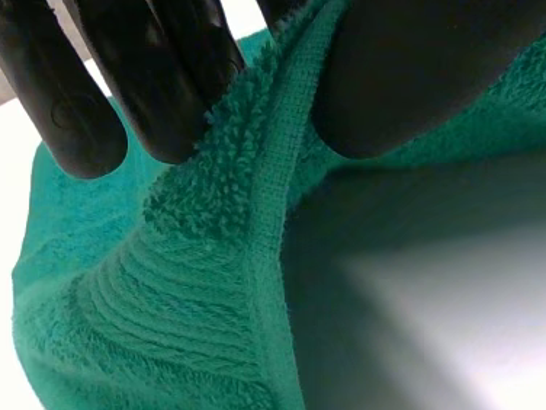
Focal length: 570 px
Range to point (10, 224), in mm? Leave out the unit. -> 366
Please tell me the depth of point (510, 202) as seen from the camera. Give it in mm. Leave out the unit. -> 205
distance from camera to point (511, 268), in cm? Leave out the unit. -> 18.3
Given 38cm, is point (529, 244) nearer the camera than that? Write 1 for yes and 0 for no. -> 1
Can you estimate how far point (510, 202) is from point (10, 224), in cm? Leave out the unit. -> 30.3
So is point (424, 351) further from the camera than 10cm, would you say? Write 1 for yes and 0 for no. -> 1
